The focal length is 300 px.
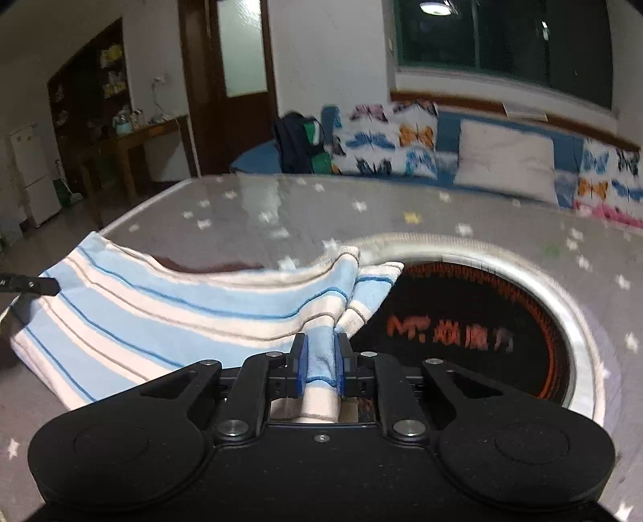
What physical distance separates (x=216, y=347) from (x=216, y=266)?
175 millimetres

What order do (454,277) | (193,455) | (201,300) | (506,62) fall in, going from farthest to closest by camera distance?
(506,62) → (454,277) → (201,300) → (193,455)

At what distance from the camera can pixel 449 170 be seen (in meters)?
1.622

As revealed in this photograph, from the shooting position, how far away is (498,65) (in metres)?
1.756

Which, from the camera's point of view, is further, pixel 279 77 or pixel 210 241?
pixel 279 77

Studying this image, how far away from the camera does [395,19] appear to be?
1768 mm

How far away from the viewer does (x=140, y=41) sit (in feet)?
6.177

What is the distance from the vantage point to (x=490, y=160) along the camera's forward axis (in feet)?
4.564

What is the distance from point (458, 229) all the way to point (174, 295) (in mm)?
363

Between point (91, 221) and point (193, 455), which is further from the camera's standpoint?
point (91, 221)

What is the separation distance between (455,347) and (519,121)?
1837 mm

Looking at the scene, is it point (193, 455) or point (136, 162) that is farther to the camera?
point (136, 162)

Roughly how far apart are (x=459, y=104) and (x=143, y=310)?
2.046 meters

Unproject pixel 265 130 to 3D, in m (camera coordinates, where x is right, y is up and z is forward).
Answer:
(-0.497, 1.178, 2.370)

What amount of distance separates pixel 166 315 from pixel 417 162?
1603 millimetres

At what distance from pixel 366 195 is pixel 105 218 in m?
3.109

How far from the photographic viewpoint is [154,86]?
7.091 feet

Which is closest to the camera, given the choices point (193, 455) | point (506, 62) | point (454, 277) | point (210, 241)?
point (193, 455)

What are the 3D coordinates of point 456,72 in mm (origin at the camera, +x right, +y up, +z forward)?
(1054, 1539, 1841)

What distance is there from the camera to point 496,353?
8.60 inches

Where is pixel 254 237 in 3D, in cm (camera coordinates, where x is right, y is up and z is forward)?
(-9.3, 4.3, 40.7)

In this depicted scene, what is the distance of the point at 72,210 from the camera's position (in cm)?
305.1

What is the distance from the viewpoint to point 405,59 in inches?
78.92
